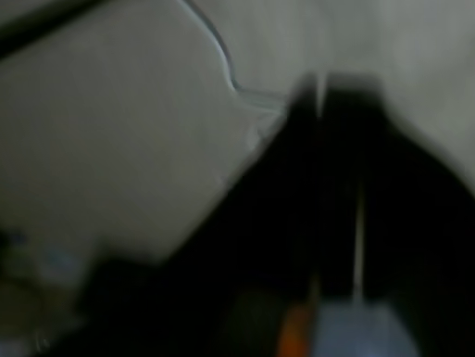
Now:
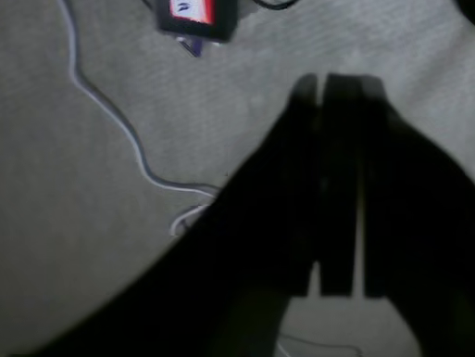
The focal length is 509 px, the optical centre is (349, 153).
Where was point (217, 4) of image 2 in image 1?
out of view
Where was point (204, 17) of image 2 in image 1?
out of view
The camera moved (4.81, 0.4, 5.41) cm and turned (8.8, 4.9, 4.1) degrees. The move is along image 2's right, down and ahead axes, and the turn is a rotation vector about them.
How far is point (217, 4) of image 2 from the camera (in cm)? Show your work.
Same point in image 1: out of view, so can't triangulate
Depth by eye ≈ 58.6 cm
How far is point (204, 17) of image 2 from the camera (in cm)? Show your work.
Same point in image 1: out of view, so can't triangulate
Depth by eye ≈ 59.9 cm
